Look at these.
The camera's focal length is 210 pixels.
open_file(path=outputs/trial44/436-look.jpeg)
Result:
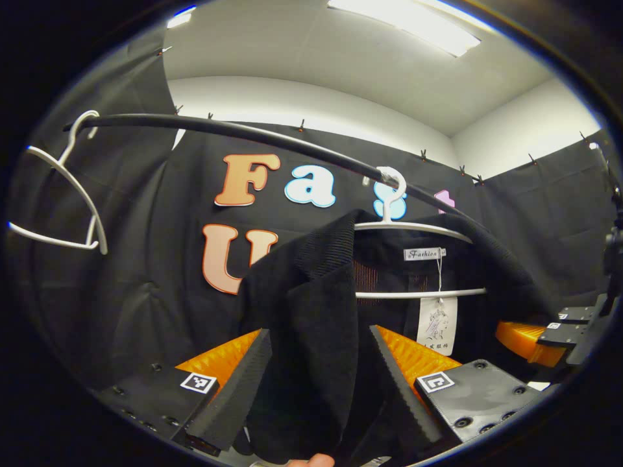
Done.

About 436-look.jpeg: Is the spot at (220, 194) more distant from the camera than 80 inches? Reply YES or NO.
NO
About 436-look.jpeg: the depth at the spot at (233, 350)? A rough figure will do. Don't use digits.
Four inches
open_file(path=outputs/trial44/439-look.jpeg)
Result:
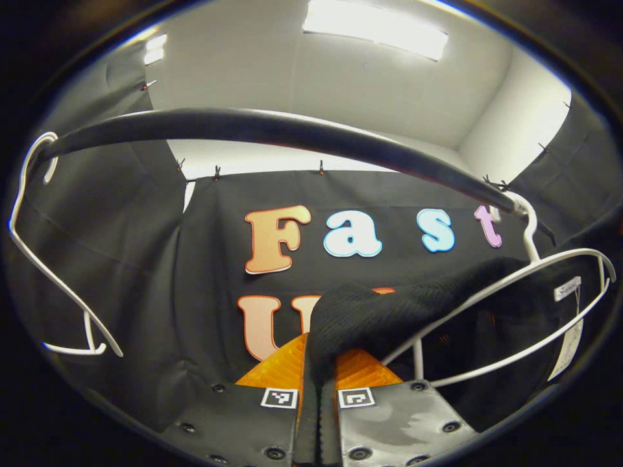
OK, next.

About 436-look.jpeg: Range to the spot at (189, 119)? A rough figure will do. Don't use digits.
Six inches
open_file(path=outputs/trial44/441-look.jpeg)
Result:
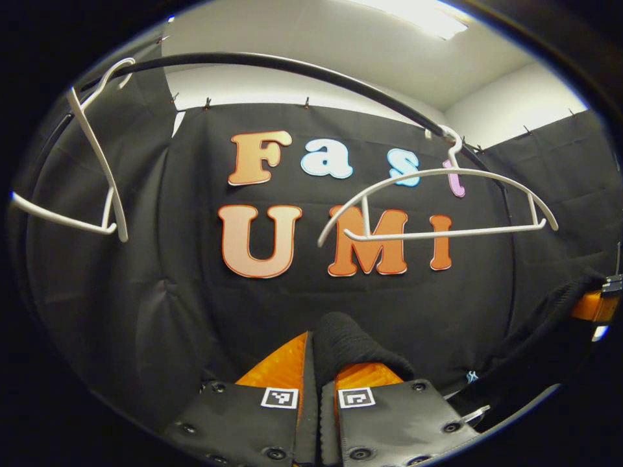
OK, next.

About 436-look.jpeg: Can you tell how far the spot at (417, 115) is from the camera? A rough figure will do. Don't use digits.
Seventy-three inches
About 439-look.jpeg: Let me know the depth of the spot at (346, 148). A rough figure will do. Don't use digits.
Three inches
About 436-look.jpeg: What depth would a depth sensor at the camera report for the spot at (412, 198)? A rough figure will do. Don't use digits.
Thirty-nine inches
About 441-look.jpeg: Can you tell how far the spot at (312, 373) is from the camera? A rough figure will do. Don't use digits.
Three inches
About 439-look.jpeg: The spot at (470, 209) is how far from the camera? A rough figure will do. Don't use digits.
Thirty-five inches
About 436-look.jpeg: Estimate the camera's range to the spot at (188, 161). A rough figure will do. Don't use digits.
Thirty-six inches
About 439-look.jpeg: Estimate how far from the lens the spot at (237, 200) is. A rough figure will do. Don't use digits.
Thirty-eight inches
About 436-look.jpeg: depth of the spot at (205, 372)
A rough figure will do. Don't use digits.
Three inches
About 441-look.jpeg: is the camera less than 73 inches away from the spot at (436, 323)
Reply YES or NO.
YES
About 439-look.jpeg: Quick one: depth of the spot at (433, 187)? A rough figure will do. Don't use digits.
Thirty-eight inches
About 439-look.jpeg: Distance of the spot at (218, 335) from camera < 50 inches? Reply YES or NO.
YES
